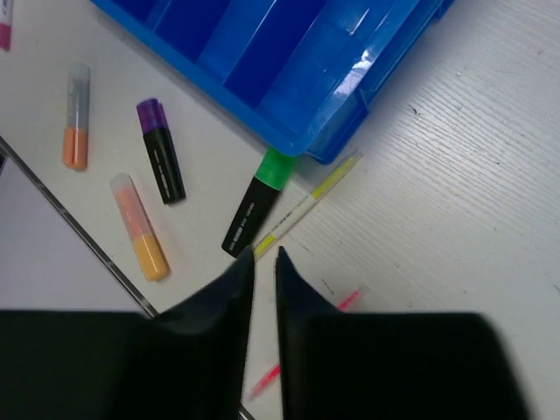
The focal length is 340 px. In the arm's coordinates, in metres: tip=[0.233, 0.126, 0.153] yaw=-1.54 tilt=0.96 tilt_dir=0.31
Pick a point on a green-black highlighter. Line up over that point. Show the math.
Green-black highlighter: pixel (275, 170)
Spot straight below the gripper: (337, 239)
Offset right in the picture ≈ -0.049 m
Offset up in the picture ≈ 0.058 m
Picture right, in the arm's axes = (cos(yaw), sin(yaw)) = (cos(-1.54), sin(-1.54)) = (0.031, -1.000)
Picture up, in the arm's axes = (-sin(yaw), cos(yaw)) = (1.000, 0.031)
Move = offset right × picture right + offset up × picture up = -0.049 × (0.031, -1.000) + 0.058 × (1.000, 0.031) = (0.056, 0.051) m
New position = tip + move = (0.233, 0.126) + (0.056, 0.051) = (0.289, 0.177) m
Distance to move = √(0.056² + 0.051²) = 0.076 m
Already lined up (within 0.02 m)? 0.076 ≥ 0.02, so no
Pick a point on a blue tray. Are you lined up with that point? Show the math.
Blue tray: pixel (298, 67)
Spot straight below the gripper: (337, 239)
Offset right in the picture ≈ -0.031 m
Offset up in the picture ≈ 0.143 m
Picture right, in the arm's axes = (cos(yaw), sin(yaw)) = (cos(-1.54), sin(-1.54)) = (0.031, -1.000)
Picture up, in the arm's axes = (-sin(yaw), cos(yaw)) = (1.000, 0.031)
Move = offset right × picture right + offset up × picture up = -0.031 × (0.031, -1.000) + 0.143 × (1.000, 0.031) = (0.142, 0.035) m
New position = tip + move = (0.233, 0.126) + (0.142, 0.035) = (0.375, 0.161) m
Distance to move = √(0.142² + 0.035²) = 0.146 m
Lined up (within 0.02 m)? 0.146 ≥ 0.02, so no
